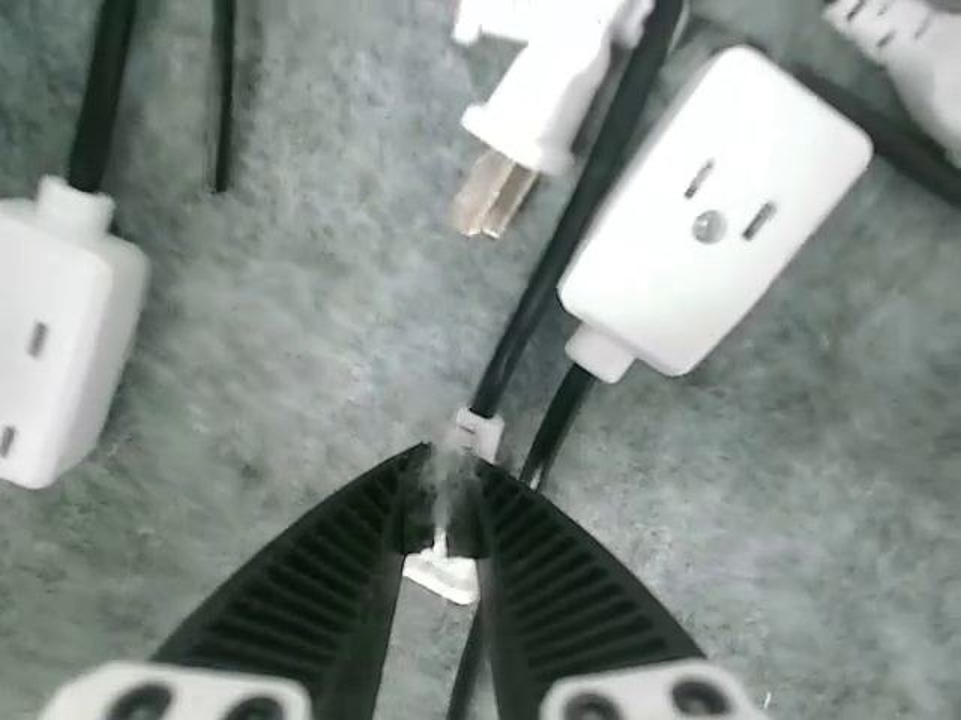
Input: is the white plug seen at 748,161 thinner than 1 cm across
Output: no
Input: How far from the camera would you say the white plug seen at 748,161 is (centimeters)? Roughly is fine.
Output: 12
